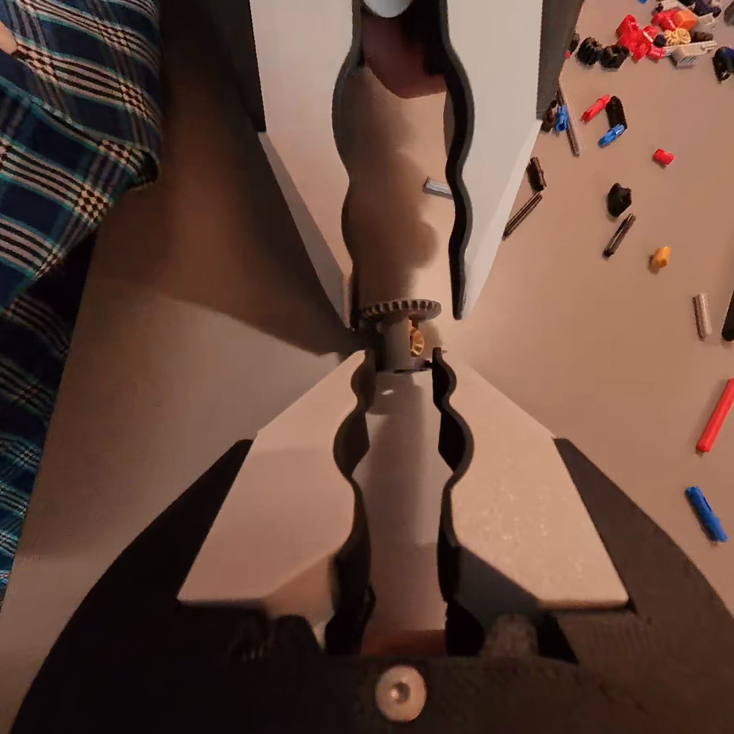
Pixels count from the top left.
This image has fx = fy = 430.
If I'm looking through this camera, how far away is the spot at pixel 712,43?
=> around 28.3 centimetres
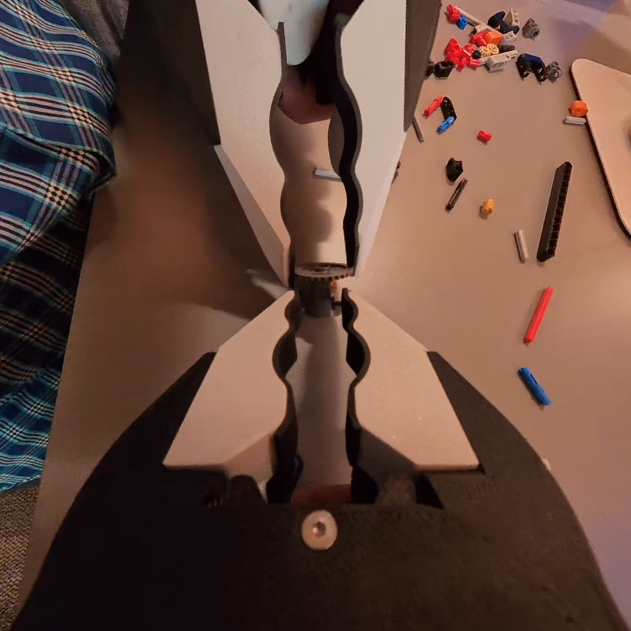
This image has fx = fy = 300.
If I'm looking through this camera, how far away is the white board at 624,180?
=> around 26.0 centimetres
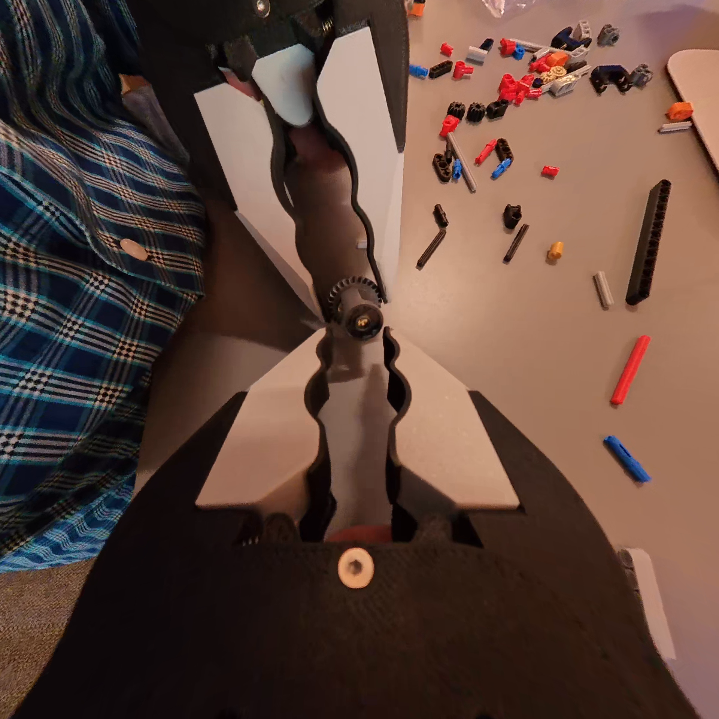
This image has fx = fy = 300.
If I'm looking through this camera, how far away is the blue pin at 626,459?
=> around 14.7 centimetres
